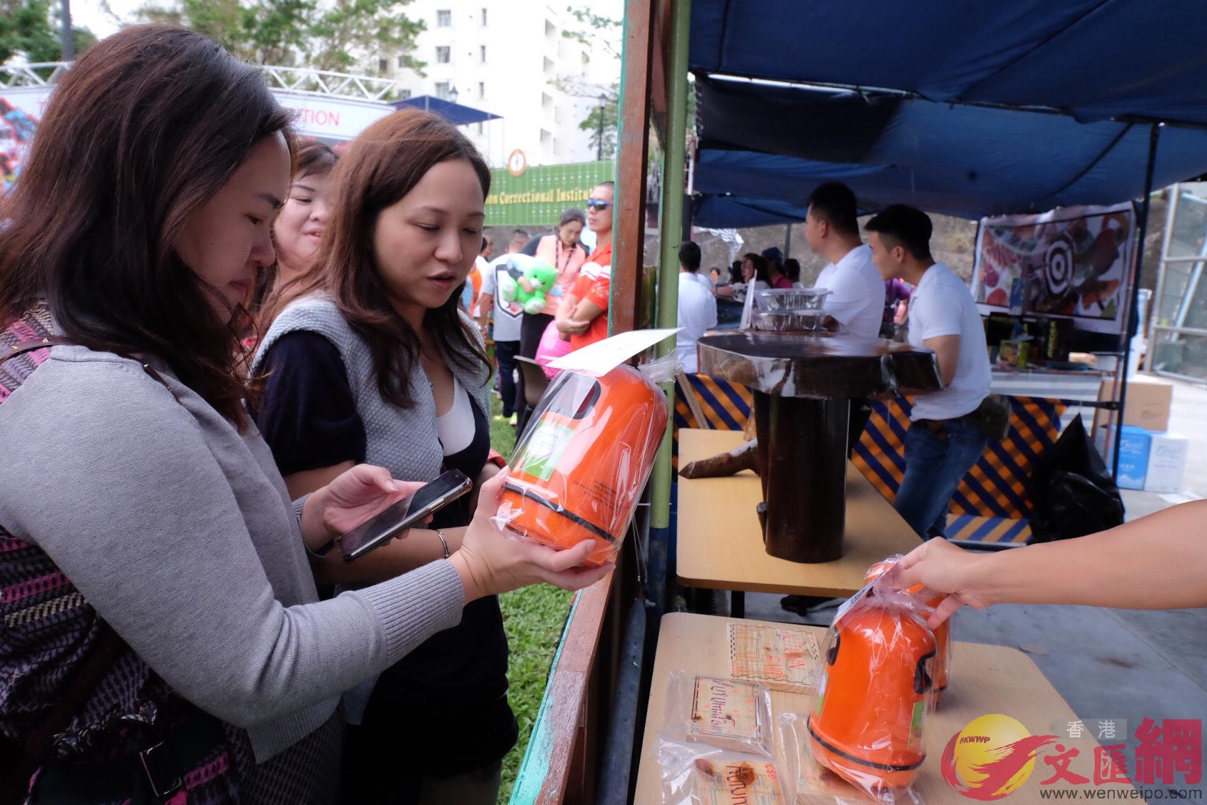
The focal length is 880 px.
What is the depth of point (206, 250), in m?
0.653
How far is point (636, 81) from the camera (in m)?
1.154
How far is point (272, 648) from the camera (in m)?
0.593
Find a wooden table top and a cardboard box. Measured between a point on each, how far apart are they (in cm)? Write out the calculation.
Wooden table top: at (956, 708), depth ≈ 97.8 cm
Cardboard box: at (1141, 403), depth ≈ 395.3 cm
Offset across the image ≈ 205.8 cm
Depth offset = 395.3 - 97.8 = 297.5 cm
Total distance = √(offset across the image² + depth offset²) = √(205.8² + 297.5²) = 361.7 cm
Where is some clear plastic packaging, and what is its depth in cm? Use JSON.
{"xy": [875, 694], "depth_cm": 79.8}
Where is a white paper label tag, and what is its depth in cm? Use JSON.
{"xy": [611, 352], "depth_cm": 72.8}
